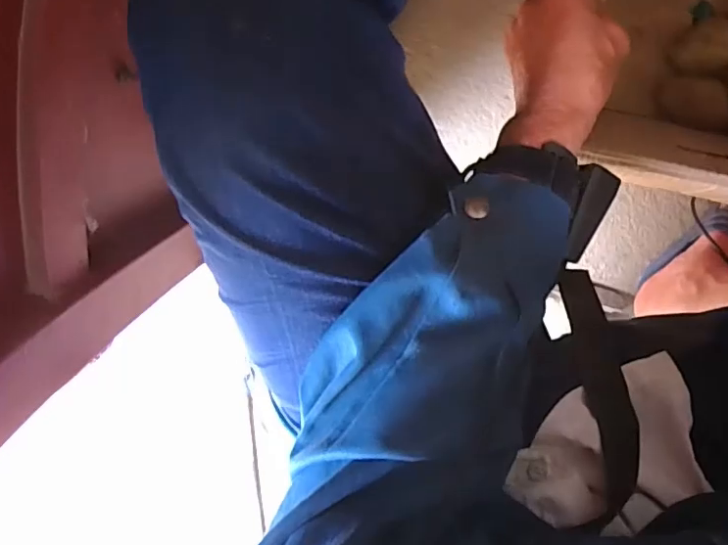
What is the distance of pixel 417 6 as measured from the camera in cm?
60.9

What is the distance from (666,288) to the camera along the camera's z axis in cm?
56.6

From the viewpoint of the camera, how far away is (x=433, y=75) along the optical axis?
2.108 feet

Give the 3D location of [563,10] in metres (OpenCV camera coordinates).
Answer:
(0.120, -0.172, 0.352)

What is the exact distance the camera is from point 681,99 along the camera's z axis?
0.534m

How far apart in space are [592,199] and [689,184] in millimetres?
88

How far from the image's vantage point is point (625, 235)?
0.641 m

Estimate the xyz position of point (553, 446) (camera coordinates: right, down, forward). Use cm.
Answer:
(11.4, 11.0, 35.6)

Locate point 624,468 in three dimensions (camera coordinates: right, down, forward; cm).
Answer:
(15.0, 12.2, 32.9)

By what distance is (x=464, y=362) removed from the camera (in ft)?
0.947

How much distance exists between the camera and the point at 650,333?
16.13 inches

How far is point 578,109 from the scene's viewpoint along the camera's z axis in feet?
1.138

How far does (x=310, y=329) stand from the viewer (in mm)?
325
